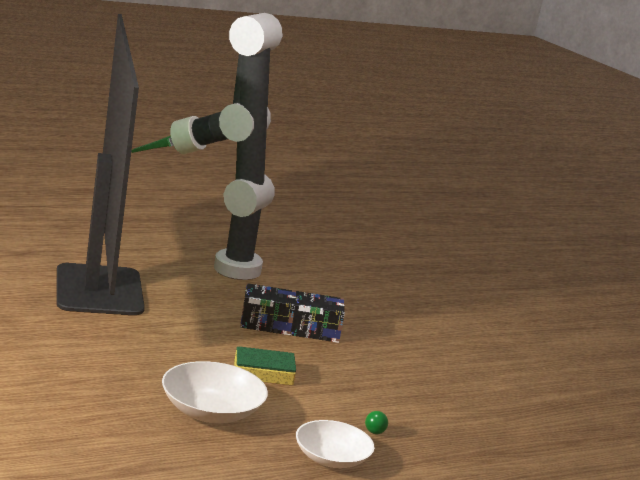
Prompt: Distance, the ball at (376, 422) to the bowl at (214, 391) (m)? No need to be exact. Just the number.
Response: 0.3

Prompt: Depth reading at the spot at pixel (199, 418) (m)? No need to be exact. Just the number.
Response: 1.9

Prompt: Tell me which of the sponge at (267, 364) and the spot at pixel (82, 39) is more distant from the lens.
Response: spot at pixel (82, 39)

